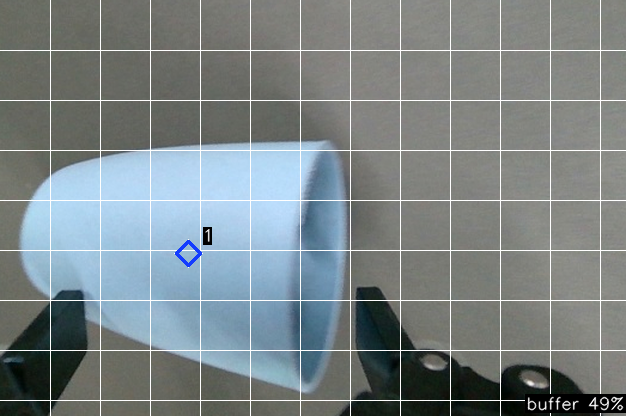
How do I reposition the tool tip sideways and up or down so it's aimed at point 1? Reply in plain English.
7 mm to the left and 34 mm up in the gripper's frame.
